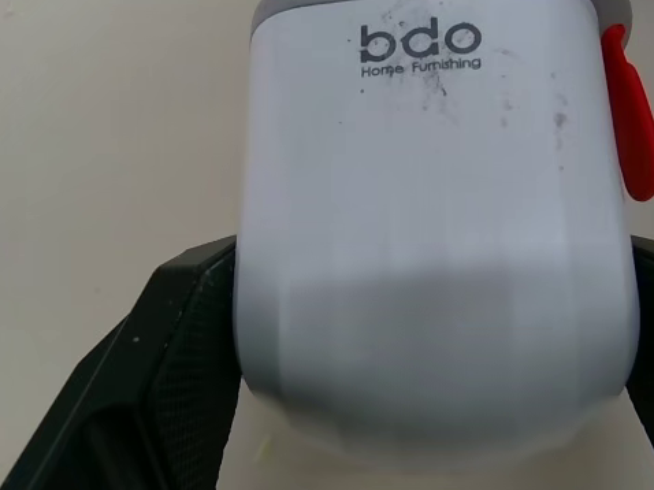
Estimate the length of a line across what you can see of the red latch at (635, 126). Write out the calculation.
Actual size ≈ 3.4 cm
Edge pixels: (617, 25), (648, 199)
Size in the image = sqrt((648 - 617)^2 + (199 - 25)^2) = 177 px
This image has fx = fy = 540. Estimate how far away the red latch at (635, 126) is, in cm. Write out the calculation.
Distance = focal length * actual size / size in the image = 540 * 3.4 / 177 = 10.4 cm
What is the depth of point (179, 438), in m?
0.07
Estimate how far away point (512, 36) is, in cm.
8.5
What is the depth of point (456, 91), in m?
0.08
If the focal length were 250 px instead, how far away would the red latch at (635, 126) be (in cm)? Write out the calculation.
Distance = focal length * actual size / size in the image = 250 * 3.4 / 177 = 4.8 cm
